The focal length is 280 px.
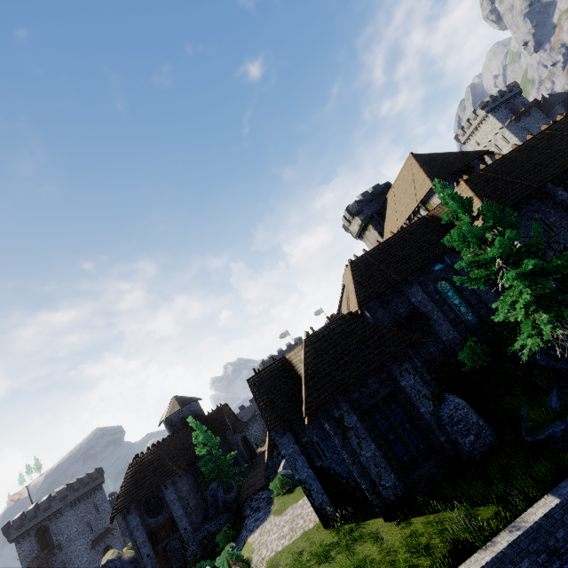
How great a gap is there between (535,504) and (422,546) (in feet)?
13.9

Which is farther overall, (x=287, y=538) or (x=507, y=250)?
(x=287, y=538)

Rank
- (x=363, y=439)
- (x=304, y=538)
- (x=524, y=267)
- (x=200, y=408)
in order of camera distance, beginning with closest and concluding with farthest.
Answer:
(x=524, y=267)
(x=363, y=439)
(x=304, y=538)
(x=200, y=408)

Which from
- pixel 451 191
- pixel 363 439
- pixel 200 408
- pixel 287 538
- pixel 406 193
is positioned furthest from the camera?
pixel 200 408

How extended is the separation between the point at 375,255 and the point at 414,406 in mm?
10648

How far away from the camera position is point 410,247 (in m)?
20.4

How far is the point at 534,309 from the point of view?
11.6 metres

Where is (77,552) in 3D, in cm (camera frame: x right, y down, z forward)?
(-3519, 4579, 4844)

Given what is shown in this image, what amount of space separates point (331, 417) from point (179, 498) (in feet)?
72.2

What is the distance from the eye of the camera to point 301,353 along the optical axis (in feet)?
60.5

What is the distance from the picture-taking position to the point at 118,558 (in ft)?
84.8

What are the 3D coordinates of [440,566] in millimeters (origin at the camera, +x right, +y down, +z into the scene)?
(5550, 10015, 10062)

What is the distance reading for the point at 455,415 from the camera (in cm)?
1383

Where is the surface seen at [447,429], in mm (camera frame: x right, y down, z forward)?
(7937, 7033, 13766)

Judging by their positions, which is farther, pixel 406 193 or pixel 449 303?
pixel 406 193

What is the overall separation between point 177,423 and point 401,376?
35937 mm

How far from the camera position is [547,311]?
11148 mm

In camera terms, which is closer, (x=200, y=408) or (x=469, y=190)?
(x=469, y=190)

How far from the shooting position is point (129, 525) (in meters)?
26.4

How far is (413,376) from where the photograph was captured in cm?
1461

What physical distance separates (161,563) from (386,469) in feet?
82.9

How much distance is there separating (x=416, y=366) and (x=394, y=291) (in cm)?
565

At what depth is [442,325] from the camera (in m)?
18.2
